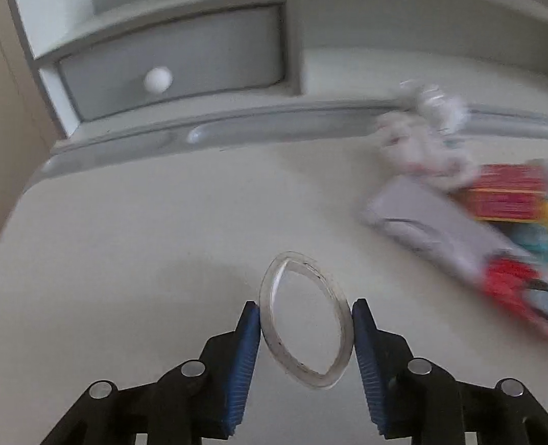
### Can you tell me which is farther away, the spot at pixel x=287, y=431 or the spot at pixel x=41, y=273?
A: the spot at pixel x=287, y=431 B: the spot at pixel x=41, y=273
B: the spot at pixel x=41, y=273

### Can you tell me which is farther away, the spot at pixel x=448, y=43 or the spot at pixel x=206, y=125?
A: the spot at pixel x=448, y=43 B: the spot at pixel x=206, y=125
A: the spot at pixel x=448, y=43

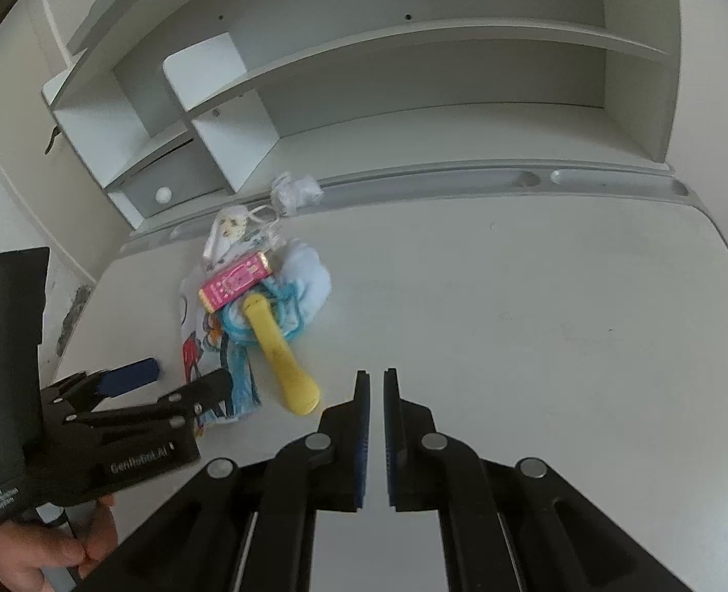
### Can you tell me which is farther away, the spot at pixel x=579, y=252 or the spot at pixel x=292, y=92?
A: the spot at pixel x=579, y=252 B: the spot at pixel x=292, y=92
B: the spot at pixel x=292, y=92

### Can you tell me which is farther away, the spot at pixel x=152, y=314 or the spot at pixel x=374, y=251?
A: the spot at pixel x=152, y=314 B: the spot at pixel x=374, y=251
A: the spot at pixel x=152, y=314

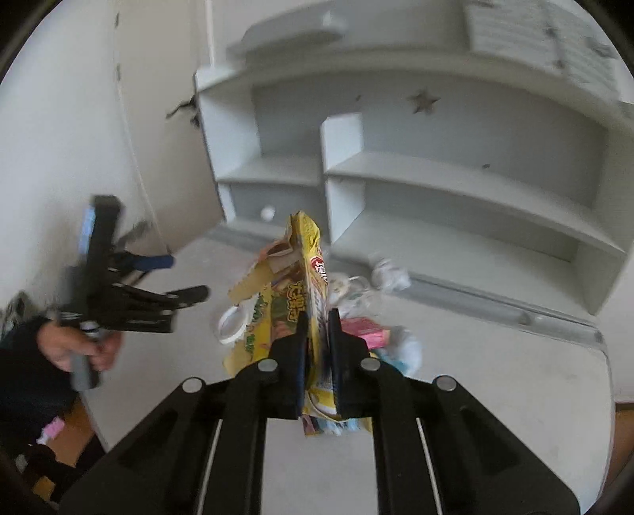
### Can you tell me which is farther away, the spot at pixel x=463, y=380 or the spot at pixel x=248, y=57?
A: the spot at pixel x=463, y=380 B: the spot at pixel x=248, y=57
B: the spot at pixel x=248, y=57

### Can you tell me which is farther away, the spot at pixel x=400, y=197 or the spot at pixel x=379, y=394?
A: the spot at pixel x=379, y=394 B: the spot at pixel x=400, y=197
B: the spot at pixel x=400, y=197

